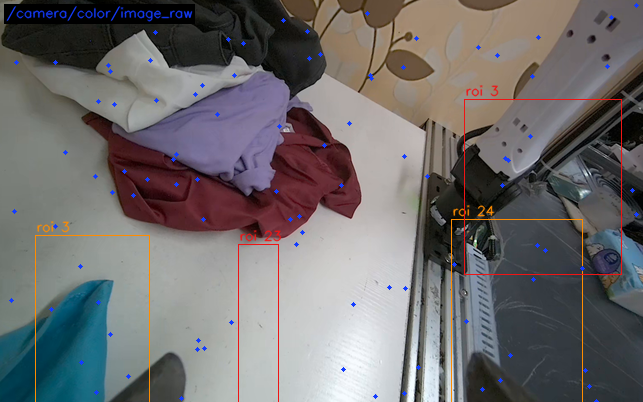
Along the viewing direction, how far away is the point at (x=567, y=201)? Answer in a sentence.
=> The depth of the point at (x=567, y=201) is 27.2 inches.
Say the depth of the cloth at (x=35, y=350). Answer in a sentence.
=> The distance between the lens and the cloth at (x=35, y=350) is 8.4 inches.
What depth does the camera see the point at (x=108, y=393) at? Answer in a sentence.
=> From the viewpoint of this photo, the point at (x=108, y=393) is 8.7 inches away.
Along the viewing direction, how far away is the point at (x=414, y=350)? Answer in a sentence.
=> Relative to the camera, the point at (x=414, y=350) sits at a depth of 12.9 inches.
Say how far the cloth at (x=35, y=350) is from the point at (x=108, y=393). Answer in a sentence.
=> The cloth at (x=35, y=350) and the point at (x=108, y=393) sit about 2.4 inches from each other.
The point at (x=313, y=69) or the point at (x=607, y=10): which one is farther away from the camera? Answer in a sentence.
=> Of the point at (x=313, y=69) and the point at (x=607, y=10), the one sitting further away is the point at (x=313, y=69).
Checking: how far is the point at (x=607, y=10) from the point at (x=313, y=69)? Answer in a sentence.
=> The straight-line distance between the point at (x=607, y=10) and the point at (x=313, y=69) is 13.2 inches.
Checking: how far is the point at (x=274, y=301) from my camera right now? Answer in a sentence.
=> The point at (x=274, y=301) sits 12.1 inches from the camera.
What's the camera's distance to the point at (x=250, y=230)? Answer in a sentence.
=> By my estimate, the point at (x=250, y=230) is 13.9 inches from the camera.
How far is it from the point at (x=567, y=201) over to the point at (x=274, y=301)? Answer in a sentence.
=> The 3D distance between the point at (x=567, y=201) and the point at (x=274, y=301) comes to 30.3 inches.
